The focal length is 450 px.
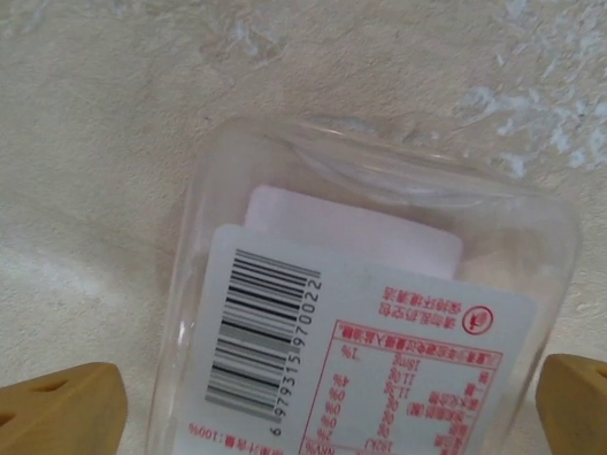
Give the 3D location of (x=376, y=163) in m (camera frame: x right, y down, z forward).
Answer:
(0.018, -0.016, 0.108)

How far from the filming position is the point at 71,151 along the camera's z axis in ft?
0.37

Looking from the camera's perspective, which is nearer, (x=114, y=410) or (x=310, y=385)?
(x=310, y=385)

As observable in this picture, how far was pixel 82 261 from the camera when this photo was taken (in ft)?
0.40

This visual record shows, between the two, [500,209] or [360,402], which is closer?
[360,402]

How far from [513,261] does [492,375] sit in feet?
0.16

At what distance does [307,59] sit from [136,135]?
0.150 feet

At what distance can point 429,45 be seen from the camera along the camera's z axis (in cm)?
10.0

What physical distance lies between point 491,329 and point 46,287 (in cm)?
11.3

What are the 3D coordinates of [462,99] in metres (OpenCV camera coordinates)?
(0.037, -0.030, 0.103)

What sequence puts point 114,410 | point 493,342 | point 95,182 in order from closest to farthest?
1. point 493,342
2. point 114,410
3. point 95,182

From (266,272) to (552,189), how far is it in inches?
3.09

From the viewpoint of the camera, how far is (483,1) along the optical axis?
3.81 inches

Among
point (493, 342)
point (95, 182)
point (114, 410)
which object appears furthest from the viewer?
point (95, 182)

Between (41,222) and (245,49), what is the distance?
7.0 centimetres

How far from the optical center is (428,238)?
6.7cm

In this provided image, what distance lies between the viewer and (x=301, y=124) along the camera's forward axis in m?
0.11

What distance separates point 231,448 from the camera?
7.7 cm

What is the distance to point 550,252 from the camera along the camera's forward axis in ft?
0.36

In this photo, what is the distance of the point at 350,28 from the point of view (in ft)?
0.33

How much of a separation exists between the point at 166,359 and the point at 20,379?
4.6 cm

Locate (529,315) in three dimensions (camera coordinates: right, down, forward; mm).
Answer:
(35, 14, 68)

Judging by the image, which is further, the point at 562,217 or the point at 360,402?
the point at 562,217
